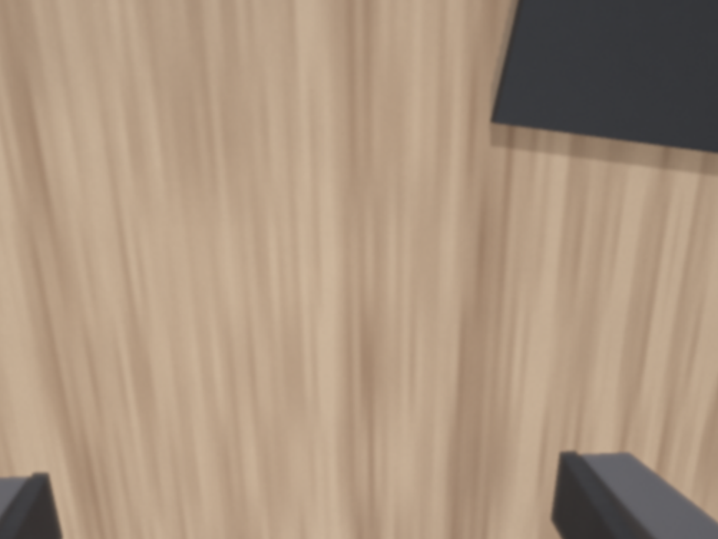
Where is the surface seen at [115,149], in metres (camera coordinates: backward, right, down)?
(-0.118, -0.046, -0.022)

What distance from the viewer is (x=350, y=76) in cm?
11.9

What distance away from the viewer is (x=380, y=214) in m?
0.128

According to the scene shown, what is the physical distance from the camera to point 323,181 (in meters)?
0.125

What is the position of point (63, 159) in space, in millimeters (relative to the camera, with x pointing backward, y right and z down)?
(-118, -56, -21)

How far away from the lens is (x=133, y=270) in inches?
4.95

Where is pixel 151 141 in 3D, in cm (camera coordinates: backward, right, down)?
(-11.9, -3.9, -2.4)

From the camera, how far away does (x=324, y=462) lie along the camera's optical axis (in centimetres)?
14.5

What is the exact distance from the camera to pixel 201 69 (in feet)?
0.380

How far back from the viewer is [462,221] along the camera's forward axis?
0.428 feet

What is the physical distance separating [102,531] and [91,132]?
0.092 metres

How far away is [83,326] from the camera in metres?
0.128

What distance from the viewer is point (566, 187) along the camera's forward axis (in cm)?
13.1
